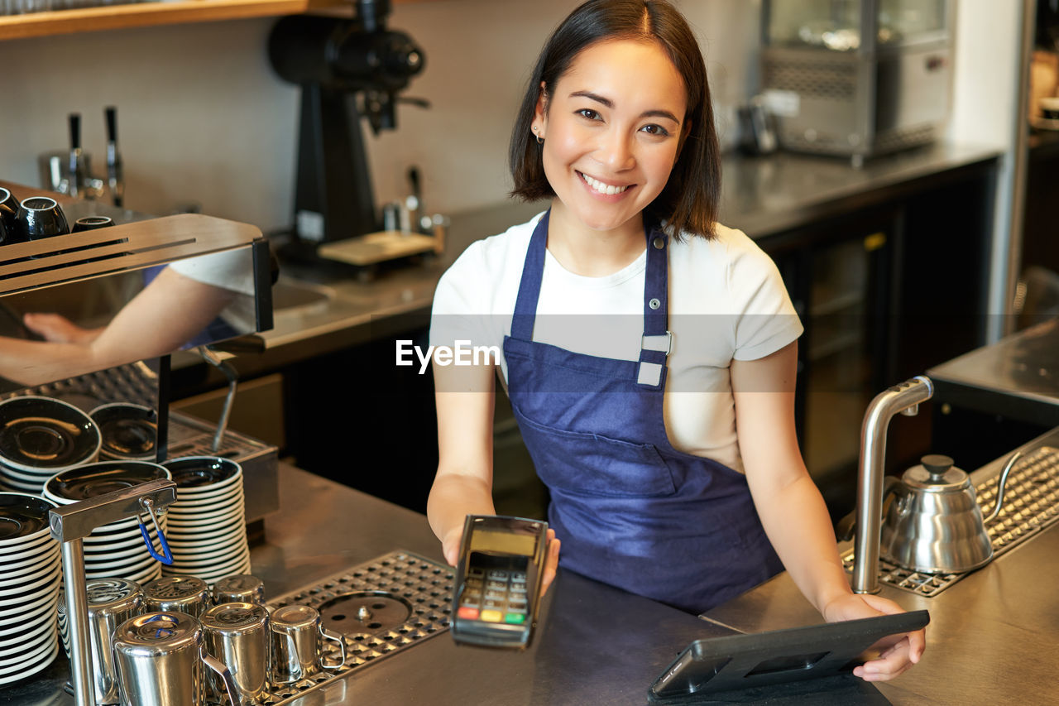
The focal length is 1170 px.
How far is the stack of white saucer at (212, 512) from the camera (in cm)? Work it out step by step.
Edges: (208, 455), (208, 584)
Real span ≈ 16.5 cm
Span in the image = 584 - 455 = 129 px
Depth = focal length · real span / span in the image = 1170 · 16.5 / 129 = 149.7 cm
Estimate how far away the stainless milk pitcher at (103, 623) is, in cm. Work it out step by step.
Edges: (102, 578), (102, 704)
Real span ≈ 13.3 cm
Span in the image = 704 - 578 = 126 px
Depth = focal length · real span / span in the image = 1170 · 13.3 / 126 = 123.5 cm
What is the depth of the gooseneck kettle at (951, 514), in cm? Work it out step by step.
Edges: (881, 556), (1020, 453)
Real span ≈ 23.0 cm
Span in the image = √((1020 - 881)² + (556 - 453)²) = 173 px
Depth = focal length · real span / span in the image = 1170 · 23.0 / 173 = 155.5 cm
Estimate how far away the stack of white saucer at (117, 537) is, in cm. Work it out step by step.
Edges: (50, 478), (170, 477)
Real span ≈ 14.1 cm
Span in the image = √((170 - 50)² + (478 - 477)²) = 120 px
Depth = focal length · real span / span in the image = 1170 · 14.1 / 120 = 137.5 cm
